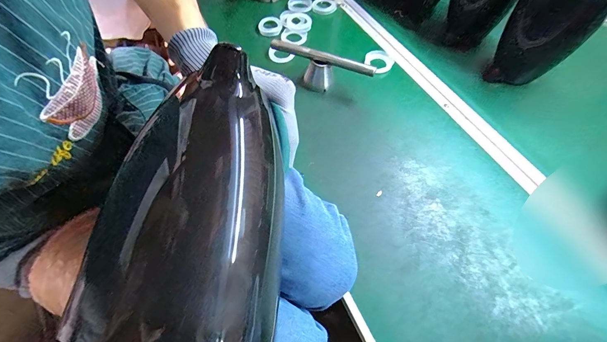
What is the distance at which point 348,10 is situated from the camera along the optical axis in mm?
716

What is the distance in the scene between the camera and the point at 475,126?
1.718ft

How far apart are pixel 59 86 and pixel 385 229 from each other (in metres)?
0.398

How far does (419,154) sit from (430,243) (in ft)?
0.502

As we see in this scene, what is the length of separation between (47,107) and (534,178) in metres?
0.625

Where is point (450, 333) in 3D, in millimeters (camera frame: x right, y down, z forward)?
(178, 198, 356)

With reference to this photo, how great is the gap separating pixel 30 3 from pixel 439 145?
522mm

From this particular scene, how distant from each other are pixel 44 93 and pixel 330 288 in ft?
0.965

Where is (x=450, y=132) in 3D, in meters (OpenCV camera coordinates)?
(0.263, -0.069, 0.523)

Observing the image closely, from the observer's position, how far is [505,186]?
0.462m

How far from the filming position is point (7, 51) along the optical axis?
0.627 feet

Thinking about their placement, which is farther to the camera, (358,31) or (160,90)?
(358,31)

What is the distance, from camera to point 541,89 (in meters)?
0.582

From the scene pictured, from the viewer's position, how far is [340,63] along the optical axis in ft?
1.728

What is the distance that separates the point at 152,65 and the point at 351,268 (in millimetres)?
415

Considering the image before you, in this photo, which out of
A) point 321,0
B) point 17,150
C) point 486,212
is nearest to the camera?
point 17,150

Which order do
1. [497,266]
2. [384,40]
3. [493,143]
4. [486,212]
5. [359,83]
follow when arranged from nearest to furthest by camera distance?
[497,266], [486,212], [493,143], [359,83], [384,40]

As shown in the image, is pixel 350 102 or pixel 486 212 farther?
pixel 350 102

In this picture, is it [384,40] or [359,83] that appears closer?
[359,83]

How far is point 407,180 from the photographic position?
464mm

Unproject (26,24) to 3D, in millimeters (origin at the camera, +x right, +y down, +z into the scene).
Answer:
(-183, -97, 190)

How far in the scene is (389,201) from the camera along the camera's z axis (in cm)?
44.4

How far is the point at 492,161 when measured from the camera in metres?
0.489
